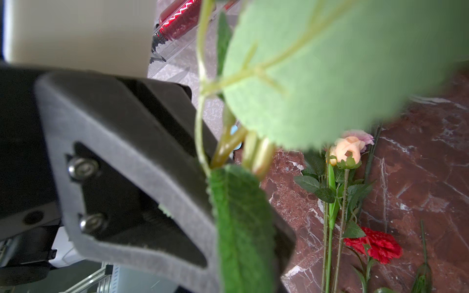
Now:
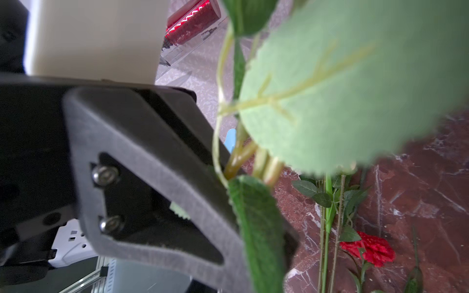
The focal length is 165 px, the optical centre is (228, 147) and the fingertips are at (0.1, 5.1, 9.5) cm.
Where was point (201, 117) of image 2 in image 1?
[191, 108]
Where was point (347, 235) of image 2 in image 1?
[351, 231]
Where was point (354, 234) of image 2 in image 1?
[358, 230]
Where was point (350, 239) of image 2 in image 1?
[354, 235]
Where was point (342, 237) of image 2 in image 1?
[346, 233]
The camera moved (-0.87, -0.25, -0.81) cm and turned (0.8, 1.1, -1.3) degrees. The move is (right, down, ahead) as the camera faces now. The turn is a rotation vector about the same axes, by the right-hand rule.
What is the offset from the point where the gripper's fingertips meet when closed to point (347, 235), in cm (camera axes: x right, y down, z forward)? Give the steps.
Match in image 1: (351, 231)
Lens distortion: small
Corrected for the turn = (351, 231) rotated by (-0.8, -1.1, 1.3) degrees = (345, 235)
Parallax in x = 345 - 347 = -2 px, too small to triangulate
Depth by eye ~ 26.0 cm
Right of the camera ~ 18.8 cm
Down from the camera ~ 12.9 cm
From the fingertips = (right, down, depth) - fingertips = (18.8, 12.9, 26.0) - (0.1, 5.1, 9.5) = (18.7, 7.8, 16.5) cm
Is that point where the fingertips would close? no
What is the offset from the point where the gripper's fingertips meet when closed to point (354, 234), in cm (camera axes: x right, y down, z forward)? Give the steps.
Match in image 1: (358, 230)
Lens distortion: small
Corrected for the turn = (358, 230) rotated by (-0.8, -1.1, 1.3) degrees = (352, 235)
Parallax in x = 352 - 354 = -2 px, too small to triangulate
Depth by eye ~ 25.0 cm
Right of the camera ~ 19.1 cm
Down from the camera ~ 12.4 cm
From the fingertips = (right, down, depth) - fingertips = (19.1, 12.4, 25.0) - (0.1, 5.1, 9.5) = (19.0, 7.3, 15.5) cm
Is that point where the fingertips would close? no
